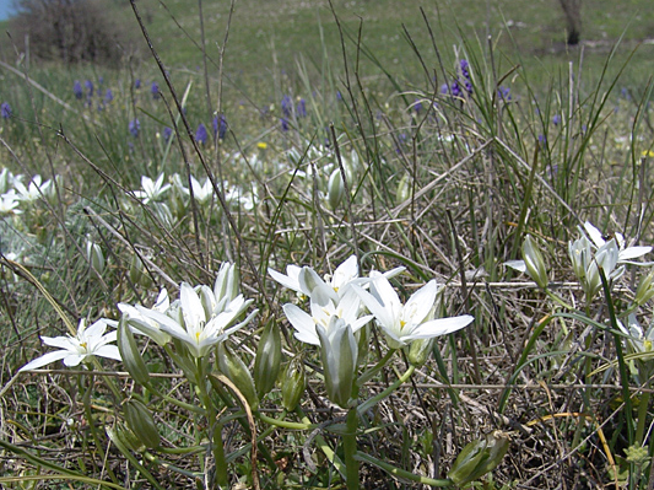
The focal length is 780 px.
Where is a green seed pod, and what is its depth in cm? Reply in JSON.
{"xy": [268, 359], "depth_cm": 21.3}
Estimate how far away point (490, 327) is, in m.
0.341
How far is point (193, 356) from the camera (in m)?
0.216
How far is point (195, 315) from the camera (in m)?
0.221
